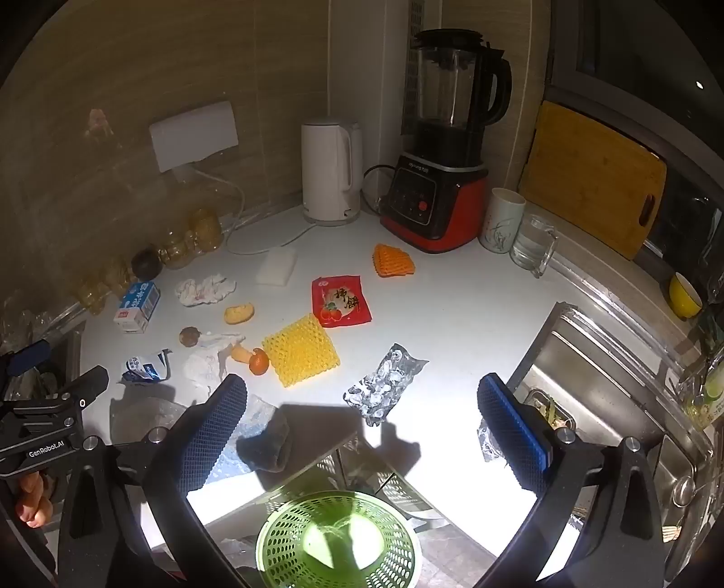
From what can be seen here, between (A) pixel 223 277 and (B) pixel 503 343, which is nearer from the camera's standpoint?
(B) pixel 503 343

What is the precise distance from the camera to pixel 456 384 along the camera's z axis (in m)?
0.365

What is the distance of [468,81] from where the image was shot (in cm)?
37.0

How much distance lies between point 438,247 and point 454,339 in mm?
225

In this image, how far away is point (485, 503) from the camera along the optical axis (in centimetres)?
24.1

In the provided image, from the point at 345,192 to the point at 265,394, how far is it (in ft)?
1.509

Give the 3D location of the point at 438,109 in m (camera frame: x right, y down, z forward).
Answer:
(0.153, -0.374, 0.446)

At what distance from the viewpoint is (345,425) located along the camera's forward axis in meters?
0.322

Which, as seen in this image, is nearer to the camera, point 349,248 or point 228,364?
point 228,364

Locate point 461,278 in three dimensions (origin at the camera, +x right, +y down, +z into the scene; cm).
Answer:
(19.9, -3.9, 53.1)

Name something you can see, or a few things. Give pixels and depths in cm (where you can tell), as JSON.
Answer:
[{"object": "white worktop", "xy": [453, 317], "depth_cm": 45.7}, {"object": "clear glass mug", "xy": [534, 244]}, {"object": "green perforated plastic basket", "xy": [337, 543]}, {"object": "steel sink", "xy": [602, 376]}, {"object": "white electric kettle", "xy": [333, 172], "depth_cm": 56.8}, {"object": "white patterned cup", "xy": [501, 220], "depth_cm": 54.0}]

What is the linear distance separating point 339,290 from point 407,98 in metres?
0.491

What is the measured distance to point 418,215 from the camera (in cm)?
55.4

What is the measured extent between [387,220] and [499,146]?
0.338 meters

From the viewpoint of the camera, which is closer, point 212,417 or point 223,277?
point 212,417

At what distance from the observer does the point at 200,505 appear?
224mm

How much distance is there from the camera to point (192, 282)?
1.520 ft

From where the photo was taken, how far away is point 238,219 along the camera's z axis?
0.652 m
